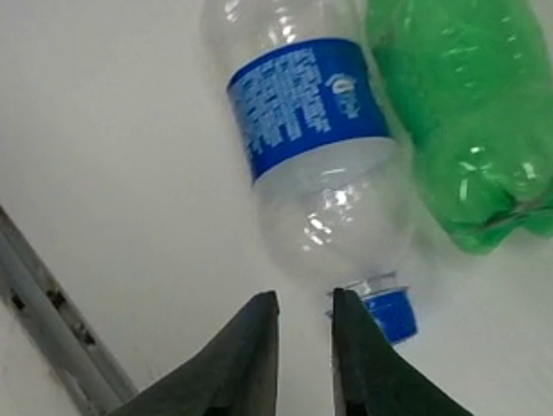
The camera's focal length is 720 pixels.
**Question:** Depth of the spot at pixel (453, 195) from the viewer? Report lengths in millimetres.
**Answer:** 225

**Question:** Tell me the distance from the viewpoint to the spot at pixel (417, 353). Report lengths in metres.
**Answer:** 0.282

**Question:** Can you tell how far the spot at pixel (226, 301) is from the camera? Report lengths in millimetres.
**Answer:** 320

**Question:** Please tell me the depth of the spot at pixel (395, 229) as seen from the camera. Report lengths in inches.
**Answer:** 10.3

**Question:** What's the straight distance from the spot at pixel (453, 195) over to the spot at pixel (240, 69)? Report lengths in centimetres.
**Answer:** 9.3

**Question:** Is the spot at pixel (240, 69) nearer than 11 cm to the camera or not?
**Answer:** No.

